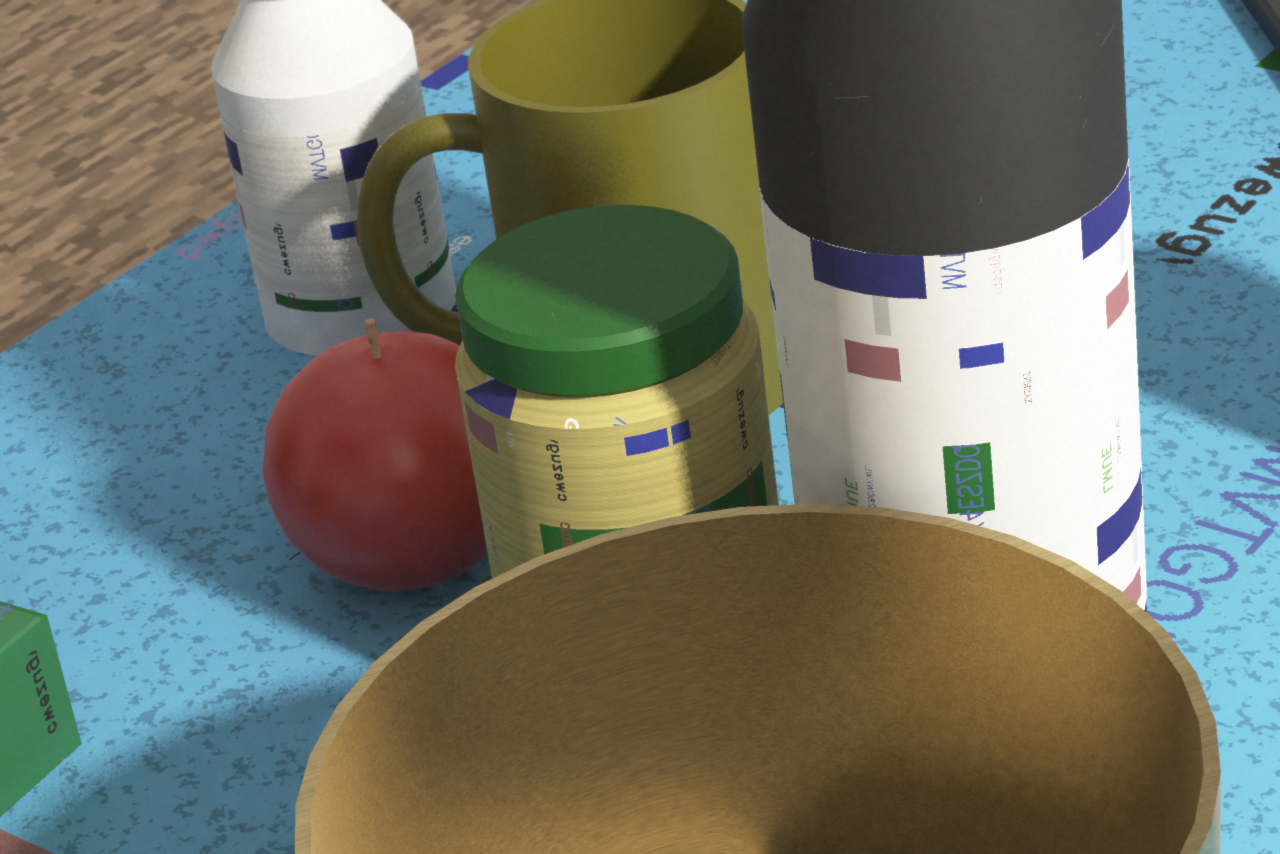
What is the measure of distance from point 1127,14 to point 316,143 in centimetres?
30.7

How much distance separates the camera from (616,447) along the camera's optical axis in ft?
2.256

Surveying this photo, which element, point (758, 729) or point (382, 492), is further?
point (382, 492)

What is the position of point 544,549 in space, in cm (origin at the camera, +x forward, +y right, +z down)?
(70.8, -2.2, 2.8)

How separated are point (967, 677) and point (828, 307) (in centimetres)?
8.3

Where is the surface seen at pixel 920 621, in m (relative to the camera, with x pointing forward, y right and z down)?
(0.651, 0.058, 0.040)

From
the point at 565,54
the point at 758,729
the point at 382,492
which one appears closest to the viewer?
the point at 758,729

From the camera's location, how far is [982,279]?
0.620 m

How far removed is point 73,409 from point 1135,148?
33.0 cm

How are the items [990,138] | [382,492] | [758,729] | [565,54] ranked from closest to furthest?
[990,138]
[758,729]
[382,492]
[565,54]

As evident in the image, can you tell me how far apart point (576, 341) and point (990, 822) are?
0.136 meters

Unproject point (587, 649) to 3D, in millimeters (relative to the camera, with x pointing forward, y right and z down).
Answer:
(655, -11, 46)

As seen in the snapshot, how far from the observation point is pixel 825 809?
685 millimetres

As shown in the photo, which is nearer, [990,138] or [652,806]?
[990,138]

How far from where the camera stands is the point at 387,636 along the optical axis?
79.1 centimetres

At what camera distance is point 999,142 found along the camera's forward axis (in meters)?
0.605

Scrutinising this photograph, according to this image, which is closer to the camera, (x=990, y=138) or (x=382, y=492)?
(x=990, y=138)

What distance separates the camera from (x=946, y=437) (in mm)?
640

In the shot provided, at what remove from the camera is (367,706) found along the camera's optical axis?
613mm

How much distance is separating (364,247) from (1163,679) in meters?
0.320

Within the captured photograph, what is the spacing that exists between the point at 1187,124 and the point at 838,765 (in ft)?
1.183

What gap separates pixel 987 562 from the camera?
63.3 centimetres

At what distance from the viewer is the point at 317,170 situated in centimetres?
88.0
